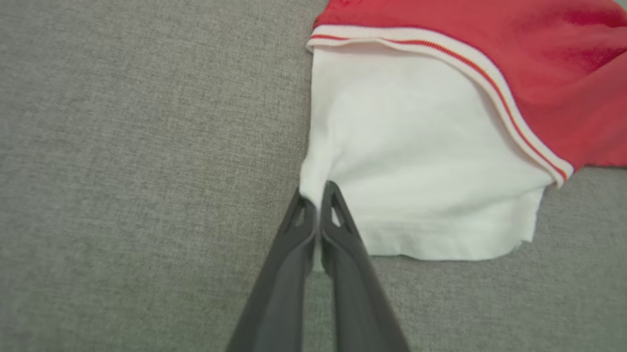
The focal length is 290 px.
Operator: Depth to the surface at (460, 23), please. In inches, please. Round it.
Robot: 7in
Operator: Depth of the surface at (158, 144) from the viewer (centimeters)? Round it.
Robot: 11cm
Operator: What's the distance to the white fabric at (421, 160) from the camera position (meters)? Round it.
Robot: 0.14m
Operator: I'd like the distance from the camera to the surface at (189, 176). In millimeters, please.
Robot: 109mm
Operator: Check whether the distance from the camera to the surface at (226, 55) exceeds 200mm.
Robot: no
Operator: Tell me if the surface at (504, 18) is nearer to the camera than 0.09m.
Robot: no
